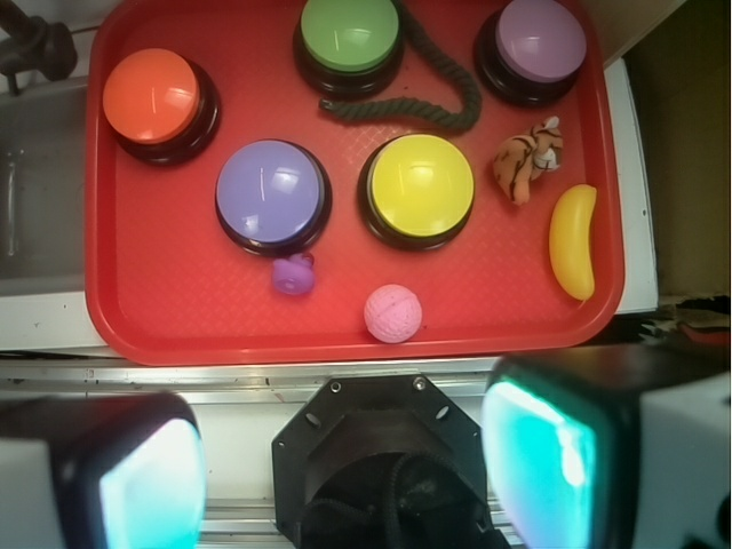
Q: How far is pixel (487, 191) from me, looking through this camera?
A: approximately 30 centimeters
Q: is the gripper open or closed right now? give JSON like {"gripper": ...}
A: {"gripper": "open"}
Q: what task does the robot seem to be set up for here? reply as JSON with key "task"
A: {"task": "picking or sorting small items on a tray"}
Q: Along the viewing direction, how far away is the banana-shaped toy seen at (572, 240)?
A: approximately 28 centimeters
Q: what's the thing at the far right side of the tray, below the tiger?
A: a yellow toy banana
Q: Distance of the banana-shaped toy seen at (572, 240) relative to pixel (94, 216)?
A: approximately 37 centimeters
Q: How far away does pixel (94, 216) sit from the point where this was shot?
A: approximately 28 centimeters
